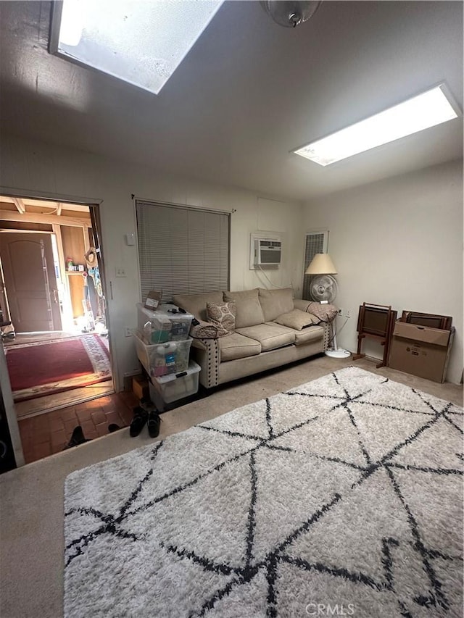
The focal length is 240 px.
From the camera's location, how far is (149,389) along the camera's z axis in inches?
96.0

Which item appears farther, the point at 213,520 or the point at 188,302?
the point at 188,302

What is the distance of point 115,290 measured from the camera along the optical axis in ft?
8.55

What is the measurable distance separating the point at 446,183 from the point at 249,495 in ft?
11.5

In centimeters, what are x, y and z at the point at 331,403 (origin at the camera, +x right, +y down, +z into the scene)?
(95, 89, 228)

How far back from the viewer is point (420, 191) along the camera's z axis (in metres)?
2.79

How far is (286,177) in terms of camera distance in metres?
2.96

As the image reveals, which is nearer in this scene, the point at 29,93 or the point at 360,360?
the point at 29,93

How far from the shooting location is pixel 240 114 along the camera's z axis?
1691mm

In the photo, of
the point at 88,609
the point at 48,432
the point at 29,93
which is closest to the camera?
the point at 88,609

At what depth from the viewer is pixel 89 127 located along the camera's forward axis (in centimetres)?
187

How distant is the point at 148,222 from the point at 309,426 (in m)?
2.63

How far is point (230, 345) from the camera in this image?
8.32 ft

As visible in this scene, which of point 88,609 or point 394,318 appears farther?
point 394,318

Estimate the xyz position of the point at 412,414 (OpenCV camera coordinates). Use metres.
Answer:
(1.59, 0.93, 2.10)

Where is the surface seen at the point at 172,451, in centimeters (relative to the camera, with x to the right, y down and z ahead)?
(-42, 100, 169)

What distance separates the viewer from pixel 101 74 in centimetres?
133

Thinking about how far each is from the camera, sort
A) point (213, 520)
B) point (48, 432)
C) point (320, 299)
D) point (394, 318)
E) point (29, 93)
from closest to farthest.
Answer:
point (213, 520), point (29, 93), point (48, 432), point (394, 318), point (320, 299)

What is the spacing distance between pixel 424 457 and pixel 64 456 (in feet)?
8.10

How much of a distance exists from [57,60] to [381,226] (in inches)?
137

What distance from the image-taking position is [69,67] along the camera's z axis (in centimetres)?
128

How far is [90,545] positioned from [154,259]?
2.43m

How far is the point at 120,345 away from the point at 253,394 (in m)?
1.55
